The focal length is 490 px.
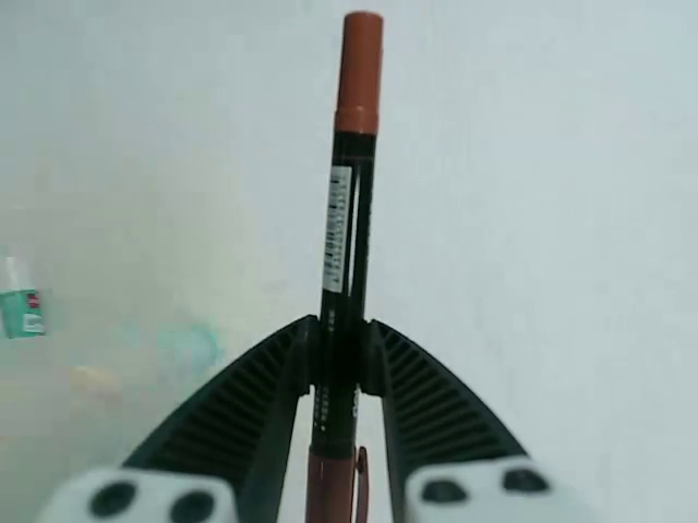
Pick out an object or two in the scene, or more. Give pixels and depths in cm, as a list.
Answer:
- brown-capped pen (347, 208): 13.2 cm

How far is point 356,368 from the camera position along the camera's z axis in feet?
0.45

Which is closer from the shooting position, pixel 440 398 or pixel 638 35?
pixel 440 398

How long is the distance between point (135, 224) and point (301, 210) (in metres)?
0.11

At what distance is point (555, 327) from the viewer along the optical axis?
0.31m

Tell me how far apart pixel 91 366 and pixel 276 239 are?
0.14m

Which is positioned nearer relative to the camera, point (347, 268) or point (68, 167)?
point (347, 268)

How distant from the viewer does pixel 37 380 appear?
31.2 centimetres

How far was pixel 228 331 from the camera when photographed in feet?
1.02

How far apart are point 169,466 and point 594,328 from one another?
285mm

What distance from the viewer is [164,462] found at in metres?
0.09

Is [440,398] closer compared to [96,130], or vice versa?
[440,398]

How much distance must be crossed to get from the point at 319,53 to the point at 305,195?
94 mm

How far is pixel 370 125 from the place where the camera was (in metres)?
0.13

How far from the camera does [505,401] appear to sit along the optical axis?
0.30m

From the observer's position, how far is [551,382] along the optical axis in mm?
305

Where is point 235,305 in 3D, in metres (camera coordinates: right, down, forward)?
(-0.079, 0.028, 0.312)

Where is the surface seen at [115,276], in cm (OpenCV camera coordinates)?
(-15.7, 0.9, 31.7)
